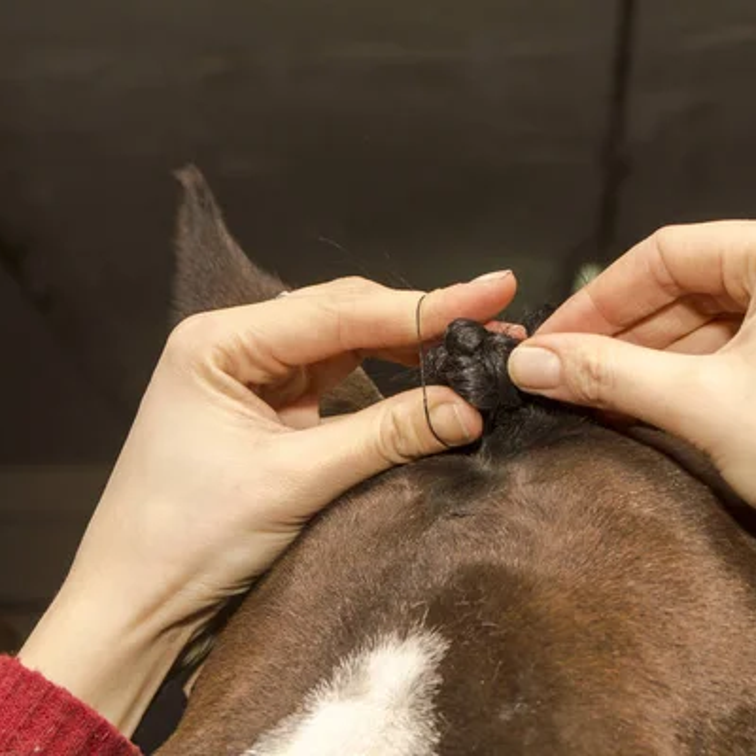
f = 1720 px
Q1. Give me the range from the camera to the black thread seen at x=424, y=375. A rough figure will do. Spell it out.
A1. seventeen inches

